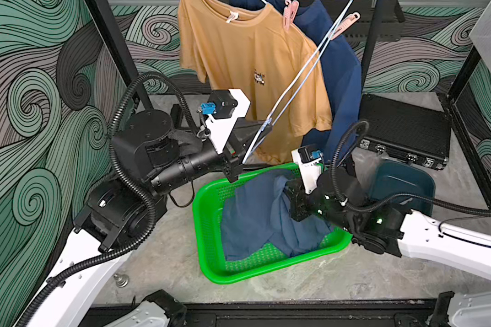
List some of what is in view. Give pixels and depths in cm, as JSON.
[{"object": "silver metal bolt", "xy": [122, 281], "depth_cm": 80.5}, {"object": "black base rail", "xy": [371, 324], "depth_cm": 76.4}]
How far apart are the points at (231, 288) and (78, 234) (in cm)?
50.0
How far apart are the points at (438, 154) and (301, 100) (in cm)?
54.2
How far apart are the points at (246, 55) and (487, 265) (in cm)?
57.7
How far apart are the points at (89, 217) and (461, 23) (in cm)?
111.9
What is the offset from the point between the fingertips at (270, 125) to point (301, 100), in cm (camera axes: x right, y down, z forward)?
6.1, -5.1, 15.4
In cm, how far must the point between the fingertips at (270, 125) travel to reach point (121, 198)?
24.3
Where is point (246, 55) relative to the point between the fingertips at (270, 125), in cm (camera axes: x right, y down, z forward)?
-5.9, -15.5, 19.6
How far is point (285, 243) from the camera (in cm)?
81.1
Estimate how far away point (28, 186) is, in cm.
74.9
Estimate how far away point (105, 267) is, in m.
0.40
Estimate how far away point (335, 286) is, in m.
0.82
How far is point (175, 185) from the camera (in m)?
0.47
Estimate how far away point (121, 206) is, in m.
0.41
